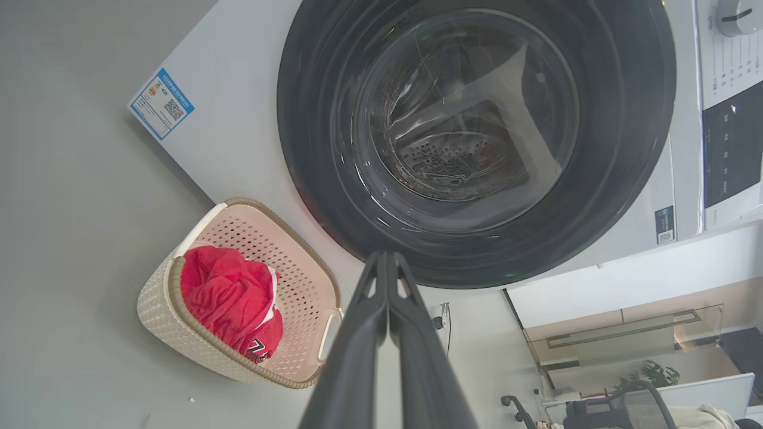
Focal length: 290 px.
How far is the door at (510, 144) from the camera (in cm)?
32.9
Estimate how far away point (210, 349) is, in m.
0.308
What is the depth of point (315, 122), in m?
0.361
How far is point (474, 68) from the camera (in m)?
0.353
